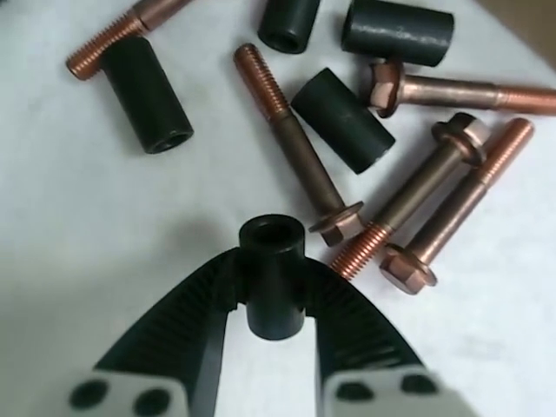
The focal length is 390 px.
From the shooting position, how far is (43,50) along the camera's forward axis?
142 mm

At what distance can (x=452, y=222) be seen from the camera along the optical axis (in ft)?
0.445

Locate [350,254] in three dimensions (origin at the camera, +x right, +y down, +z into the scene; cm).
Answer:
(2.3, 1.6, 13.6)

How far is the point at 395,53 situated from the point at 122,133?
4.03 inches

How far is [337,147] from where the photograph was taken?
0.138 m

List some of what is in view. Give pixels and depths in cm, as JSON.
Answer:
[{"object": "loose sleeve", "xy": [340, 121], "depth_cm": 13.3}, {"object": "gripped sleeve", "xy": [273, 237], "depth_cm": 12.5}, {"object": "long bolt", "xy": [301, 143], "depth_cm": 13.9}]

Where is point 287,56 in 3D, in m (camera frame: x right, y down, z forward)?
(0.001, -0.058, 0.149)

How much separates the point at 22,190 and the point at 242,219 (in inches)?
3.08

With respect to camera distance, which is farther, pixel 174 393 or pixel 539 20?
pixel 539 20

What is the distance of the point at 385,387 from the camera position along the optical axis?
7.6cm

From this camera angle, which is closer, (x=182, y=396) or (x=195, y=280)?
(x=182, y=396)

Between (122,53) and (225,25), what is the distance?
0.039m

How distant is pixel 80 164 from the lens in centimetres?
14.1

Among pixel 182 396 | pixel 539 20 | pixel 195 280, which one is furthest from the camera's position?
pixel 539 20

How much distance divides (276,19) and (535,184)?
112 mm

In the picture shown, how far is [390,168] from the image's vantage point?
0.481 ft

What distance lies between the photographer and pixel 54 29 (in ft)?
0.469

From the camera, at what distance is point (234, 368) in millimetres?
141
